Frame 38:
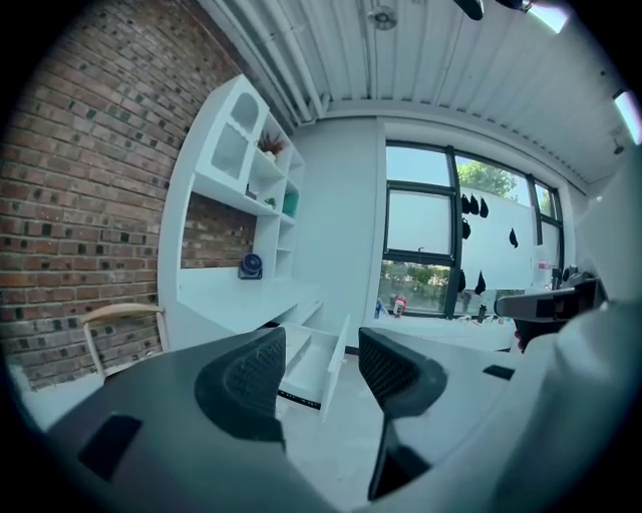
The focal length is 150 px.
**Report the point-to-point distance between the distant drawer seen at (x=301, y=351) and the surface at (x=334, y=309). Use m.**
0.92 m

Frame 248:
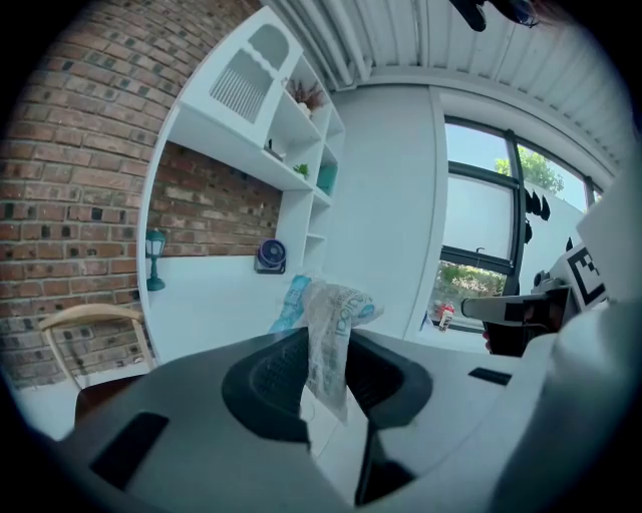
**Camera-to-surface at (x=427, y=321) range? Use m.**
1.12 m

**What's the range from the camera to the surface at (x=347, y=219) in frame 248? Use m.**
1.12 m

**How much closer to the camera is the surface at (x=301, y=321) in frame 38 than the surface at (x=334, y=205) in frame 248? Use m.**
0.37 m

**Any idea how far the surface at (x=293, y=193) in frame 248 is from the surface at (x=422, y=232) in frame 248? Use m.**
0.92 m

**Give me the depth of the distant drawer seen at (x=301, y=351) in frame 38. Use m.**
0.53 m

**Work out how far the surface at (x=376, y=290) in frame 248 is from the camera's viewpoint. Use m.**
1.08 m

